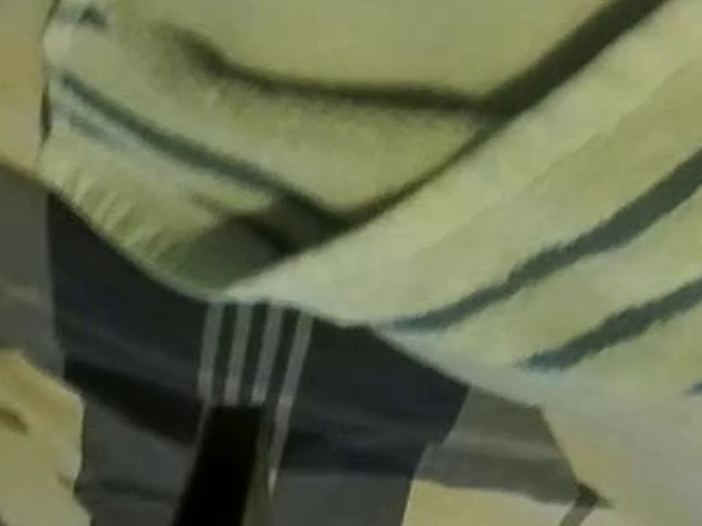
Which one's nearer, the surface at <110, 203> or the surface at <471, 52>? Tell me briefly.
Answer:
The surface at <471, 52>.
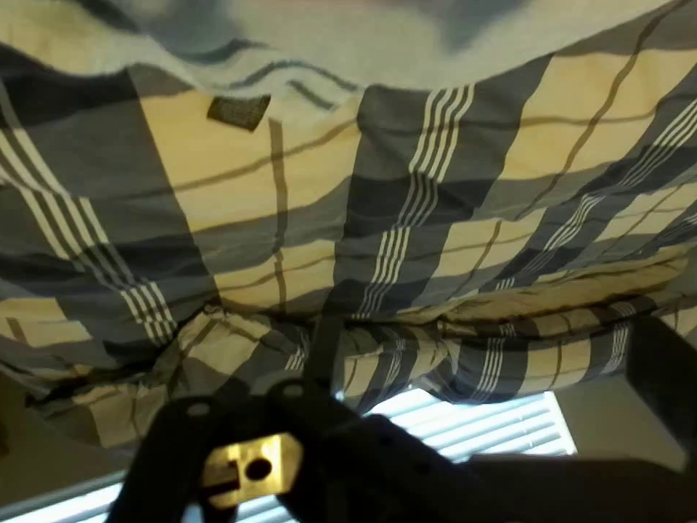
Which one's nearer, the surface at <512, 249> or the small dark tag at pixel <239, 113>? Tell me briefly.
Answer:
The small dark tag at pixel <239, 113>.
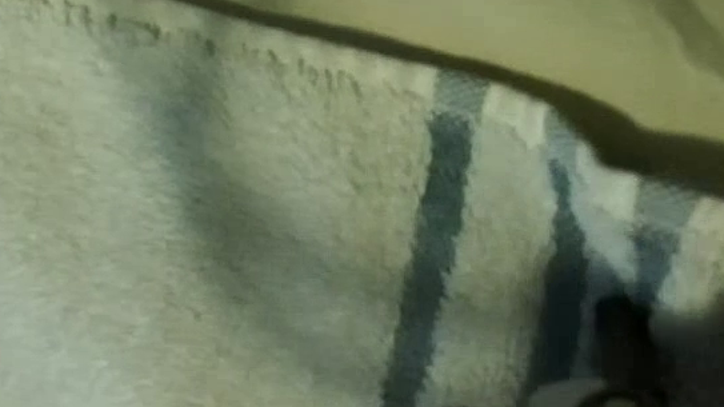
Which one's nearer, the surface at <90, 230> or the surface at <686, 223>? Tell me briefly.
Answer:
The surface at <686, 223>.
